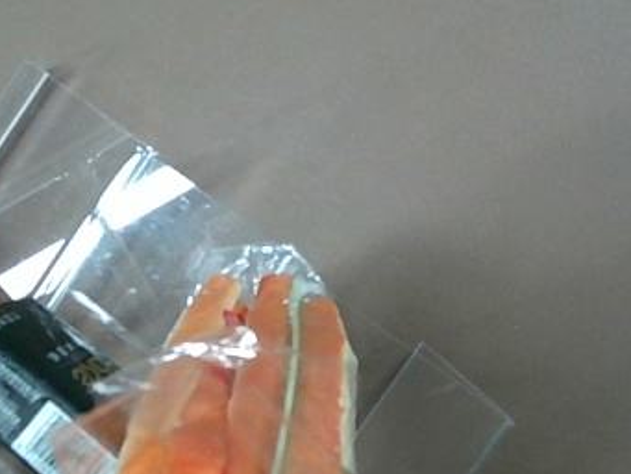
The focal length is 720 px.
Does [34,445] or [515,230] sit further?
[515,230]

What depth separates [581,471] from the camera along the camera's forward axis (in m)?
0.358

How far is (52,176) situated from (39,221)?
0.93 inches

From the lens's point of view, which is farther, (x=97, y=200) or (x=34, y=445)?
(x=97, y=200)

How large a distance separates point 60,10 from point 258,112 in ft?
0.375

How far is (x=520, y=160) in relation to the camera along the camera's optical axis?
360 mm

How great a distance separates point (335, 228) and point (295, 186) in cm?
3.0

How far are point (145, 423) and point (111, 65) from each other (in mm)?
264

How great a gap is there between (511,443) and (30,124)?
0.293 meters

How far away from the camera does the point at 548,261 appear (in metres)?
0.360

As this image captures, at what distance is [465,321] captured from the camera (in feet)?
1.179

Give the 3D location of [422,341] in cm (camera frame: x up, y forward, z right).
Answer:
(-5.3, 35.9, 5.4)

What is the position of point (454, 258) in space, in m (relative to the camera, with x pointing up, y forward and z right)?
(-0.011, 0.360, 0.069)

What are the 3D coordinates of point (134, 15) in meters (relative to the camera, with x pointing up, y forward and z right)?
(0.112, 0.362, -0.092)

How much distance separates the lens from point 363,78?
0.361 meters

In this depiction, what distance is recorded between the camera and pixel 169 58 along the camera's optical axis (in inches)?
14.23

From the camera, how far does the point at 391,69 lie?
0.361 metres

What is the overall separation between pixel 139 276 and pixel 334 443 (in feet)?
0.797

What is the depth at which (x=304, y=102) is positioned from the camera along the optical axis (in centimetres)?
36.1

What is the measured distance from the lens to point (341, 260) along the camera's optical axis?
1.180ft
